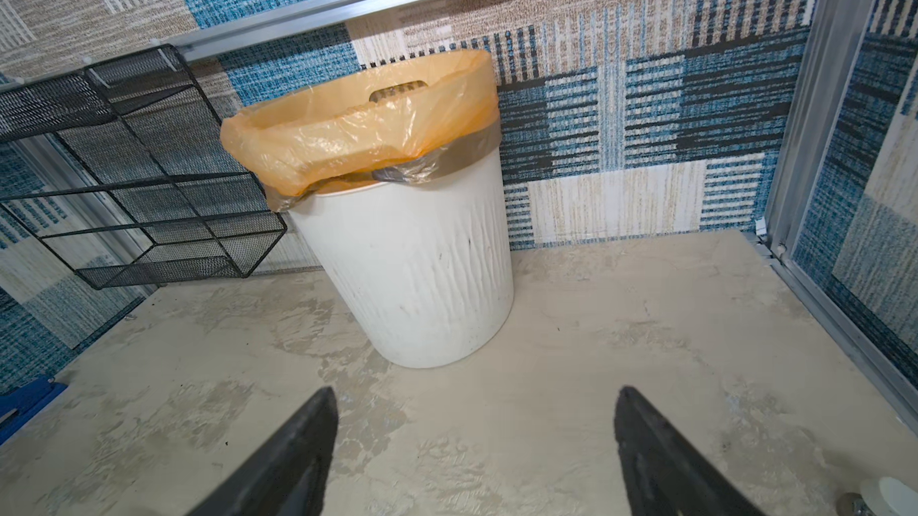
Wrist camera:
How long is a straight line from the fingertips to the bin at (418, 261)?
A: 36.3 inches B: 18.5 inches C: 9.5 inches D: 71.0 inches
C
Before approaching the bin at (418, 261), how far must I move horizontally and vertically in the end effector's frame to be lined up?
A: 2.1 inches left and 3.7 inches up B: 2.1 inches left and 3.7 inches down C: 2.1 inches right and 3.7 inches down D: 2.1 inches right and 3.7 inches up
B
